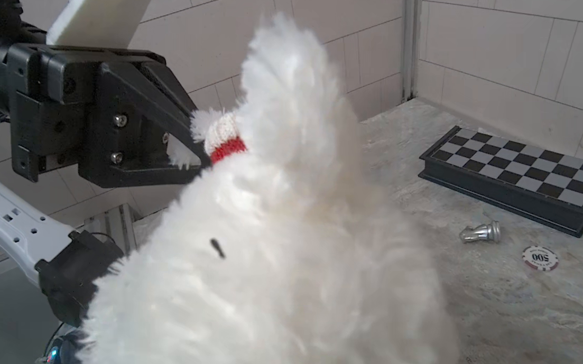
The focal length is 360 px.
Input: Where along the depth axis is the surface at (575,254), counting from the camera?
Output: Around 476 mm
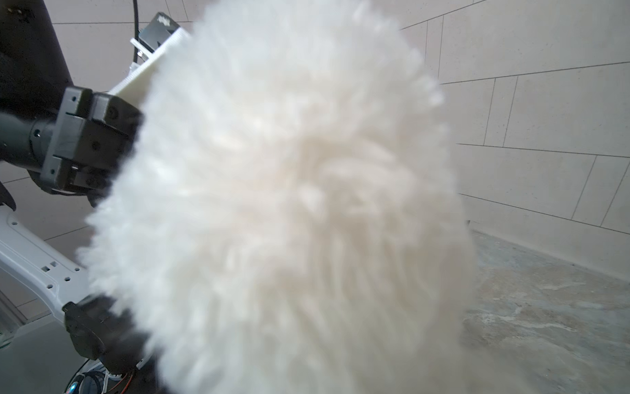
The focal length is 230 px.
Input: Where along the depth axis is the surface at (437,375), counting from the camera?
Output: Around 67 mm
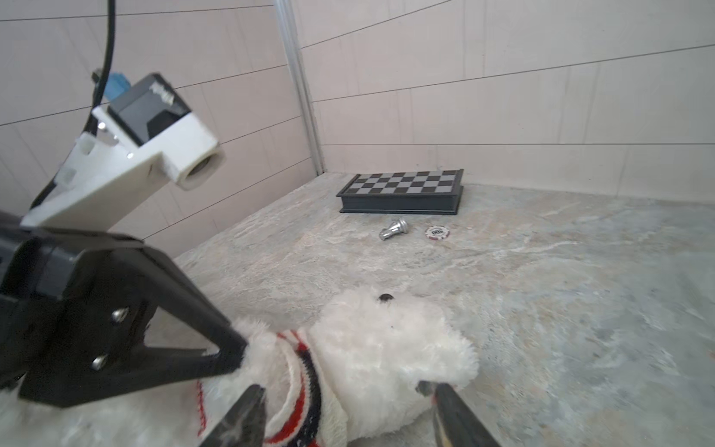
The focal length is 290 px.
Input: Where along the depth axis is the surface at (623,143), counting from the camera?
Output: Around 512 mm
